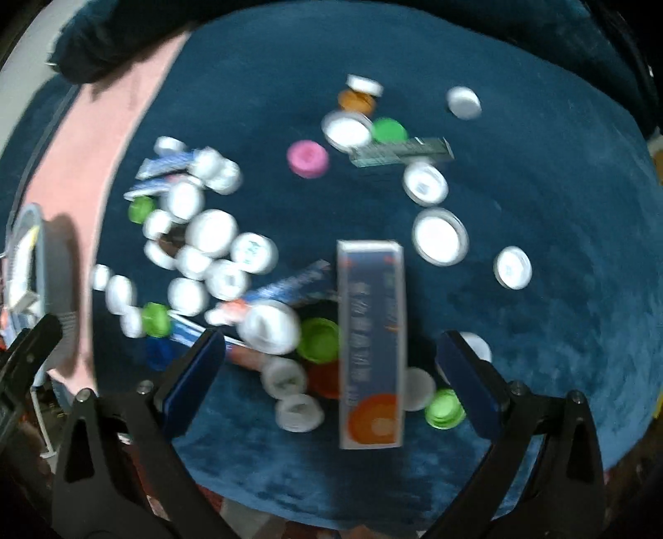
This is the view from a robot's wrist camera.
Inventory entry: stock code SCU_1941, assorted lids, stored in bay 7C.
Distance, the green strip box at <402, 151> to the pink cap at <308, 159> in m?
Going straight from the green strip box at <402, 151> to the pink cap at <308, 159> covers 0.074 metres.
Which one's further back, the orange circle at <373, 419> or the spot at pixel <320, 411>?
Between the orange circle at <373, 419> and the spot at pixel <320, 411>, the more distant from the lens is the spot at pixel <320, 411>.
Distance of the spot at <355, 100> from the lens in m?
As far as I can tell, the spot at <355, 100> is 0.186 metres from the camera.
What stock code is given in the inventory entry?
The stock code is SCU_1941.
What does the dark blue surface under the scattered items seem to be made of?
Soft, plush fabric
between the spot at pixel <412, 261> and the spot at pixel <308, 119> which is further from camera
From the camera's viewpoint, the farther of the spot at pixel <412, 261> and the spot at pixel <308, 119> is the spot at pixel <308, 119>.
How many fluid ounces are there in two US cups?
There are 16 US fluid ounces in two US cups.
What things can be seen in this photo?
There are many round caps in various colours, a box, some small packets or tubes, a blue cloth surface and the dark jaws of a gripper.
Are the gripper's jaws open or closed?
The jaws are open, with a wide gap between them.
